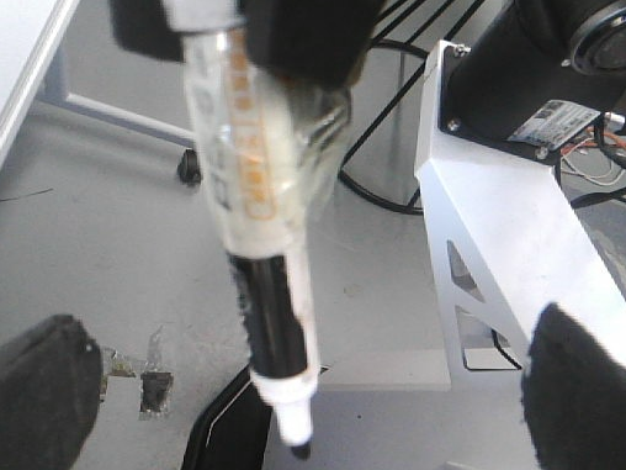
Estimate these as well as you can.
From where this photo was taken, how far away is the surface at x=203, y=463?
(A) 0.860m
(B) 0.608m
(A)
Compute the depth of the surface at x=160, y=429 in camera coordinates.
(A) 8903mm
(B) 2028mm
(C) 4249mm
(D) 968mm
(D)
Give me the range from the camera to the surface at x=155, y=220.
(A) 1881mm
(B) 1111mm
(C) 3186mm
(B)
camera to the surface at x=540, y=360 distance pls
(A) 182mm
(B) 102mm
(B)
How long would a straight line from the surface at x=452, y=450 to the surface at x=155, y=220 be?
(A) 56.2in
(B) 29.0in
(B)
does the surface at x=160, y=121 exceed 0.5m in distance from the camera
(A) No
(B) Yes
(B)
